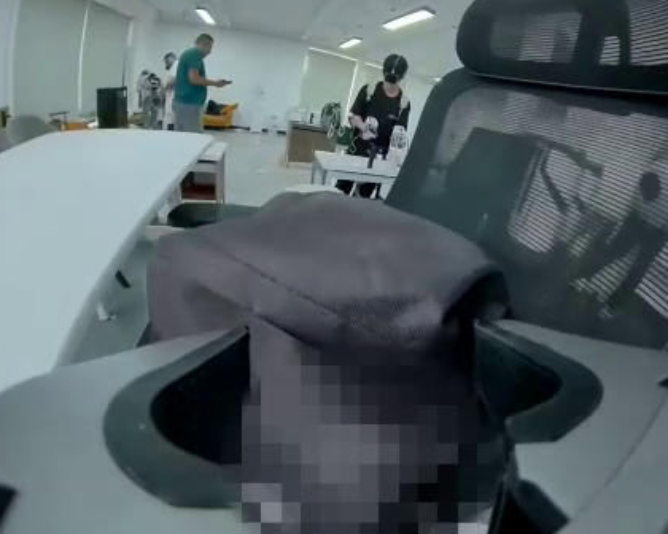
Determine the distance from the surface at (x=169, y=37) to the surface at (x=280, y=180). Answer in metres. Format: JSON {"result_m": 4.52}
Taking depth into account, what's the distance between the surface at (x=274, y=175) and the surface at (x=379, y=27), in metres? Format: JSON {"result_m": 3.26}
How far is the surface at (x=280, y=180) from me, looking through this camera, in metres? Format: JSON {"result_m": 3.10}
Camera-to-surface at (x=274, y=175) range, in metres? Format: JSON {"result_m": 3.19}
